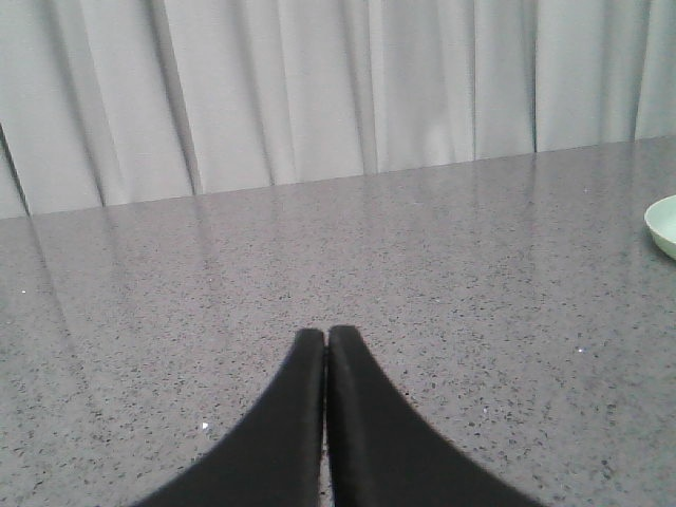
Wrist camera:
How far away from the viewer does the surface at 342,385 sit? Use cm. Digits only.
9.1
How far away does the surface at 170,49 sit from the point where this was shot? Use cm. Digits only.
70.8
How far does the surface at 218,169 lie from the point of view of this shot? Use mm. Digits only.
763
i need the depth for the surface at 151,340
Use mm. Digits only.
389
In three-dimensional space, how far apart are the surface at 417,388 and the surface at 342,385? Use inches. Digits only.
8.9
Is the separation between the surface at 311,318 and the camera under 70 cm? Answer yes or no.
yes
